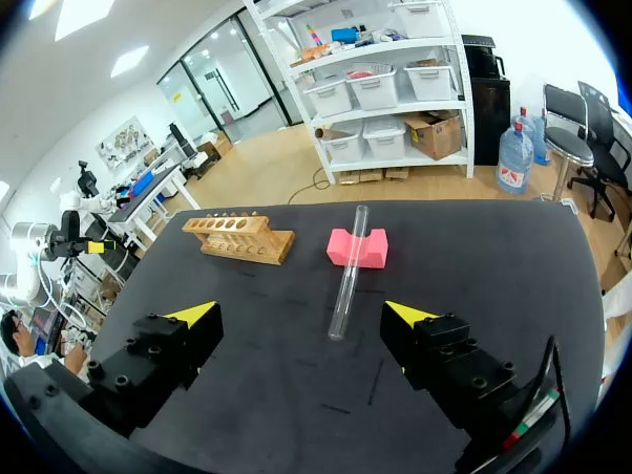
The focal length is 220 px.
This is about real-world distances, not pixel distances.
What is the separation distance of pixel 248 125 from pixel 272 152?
6.408 ft

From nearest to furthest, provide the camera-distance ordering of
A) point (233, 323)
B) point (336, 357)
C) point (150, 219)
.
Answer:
point (336, 357) < point (233, 323) < point (150, 219)

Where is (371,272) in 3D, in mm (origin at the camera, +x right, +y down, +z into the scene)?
(79, 51, 310)

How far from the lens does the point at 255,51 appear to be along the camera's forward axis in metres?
2.44

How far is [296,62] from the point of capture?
1122mm

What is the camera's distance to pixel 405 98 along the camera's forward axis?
1.17 meters

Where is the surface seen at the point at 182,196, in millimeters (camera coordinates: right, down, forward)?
(-2226, -657, 3177)

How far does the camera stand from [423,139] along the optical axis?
1.30 metres

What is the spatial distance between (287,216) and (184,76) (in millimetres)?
4799

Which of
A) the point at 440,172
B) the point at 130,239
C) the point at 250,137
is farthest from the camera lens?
the point at 250,137

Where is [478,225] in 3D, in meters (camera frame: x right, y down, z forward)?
(0.257, -0.014, 0.283)

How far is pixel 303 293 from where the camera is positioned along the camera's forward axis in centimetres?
32.7

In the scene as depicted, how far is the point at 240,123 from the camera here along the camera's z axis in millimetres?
4155

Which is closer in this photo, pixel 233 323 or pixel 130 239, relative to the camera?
pixel 233 323

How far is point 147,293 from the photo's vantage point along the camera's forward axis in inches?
18.37

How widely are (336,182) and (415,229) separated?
1.57 meters

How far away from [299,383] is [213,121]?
4.89 metres

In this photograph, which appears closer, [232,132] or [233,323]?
[233,323]

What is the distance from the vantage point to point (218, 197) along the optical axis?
8.306ft

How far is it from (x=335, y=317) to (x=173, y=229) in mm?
649

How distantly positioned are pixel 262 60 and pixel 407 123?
2793 millimetres

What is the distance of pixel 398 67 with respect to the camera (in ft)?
3.98

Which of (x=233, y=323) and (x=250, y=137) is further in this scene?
(x=250, y=137)
